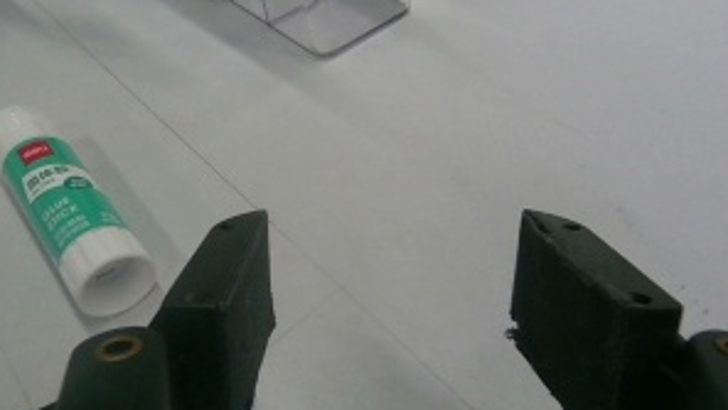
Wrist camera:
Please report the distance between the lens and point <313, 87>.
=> Approximately 23.6 centimetres.
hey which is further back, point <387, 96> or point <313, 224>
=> Point <387, 96> is further.
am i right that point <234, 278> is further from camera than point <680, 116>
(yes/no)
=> No
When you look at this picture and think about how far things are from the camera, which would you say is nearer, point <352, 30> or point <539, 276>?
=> point <539, 276>
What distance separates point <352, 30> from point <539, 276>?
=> Straight line: 18.5 centimetres.
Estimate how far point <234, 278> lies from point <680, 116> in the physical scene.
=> They're about 20.0 centimetres apart.
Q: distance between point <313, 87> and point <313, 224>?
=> Around 7.6 centimetres.
